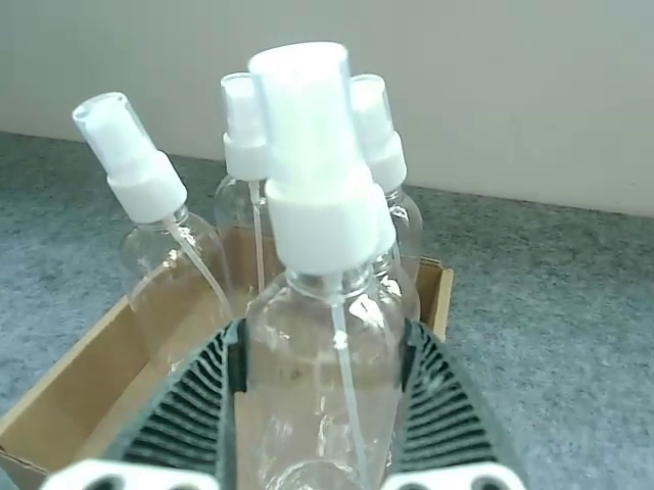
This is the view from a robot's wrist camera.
1. Quick one: depth of the surface at column 164, row 40 in centimetres? Return JSON.
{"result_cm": 40.2}
2. At what distance from the camera does the surface at column 588, row 363 appear in centimetres? Return JSON.
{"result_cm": 24.6}
3. Estimate, in the real 3D scene, the distance from the surface at column 423, row 268 to the surface at column 164, row 40. I need it in centimetres. Return JSON.
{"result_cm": 31.5}
4. Depth estimate for the surface at column 636, row 436, please. I need it in centimetres. Return JSON.
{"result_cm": 21.1}
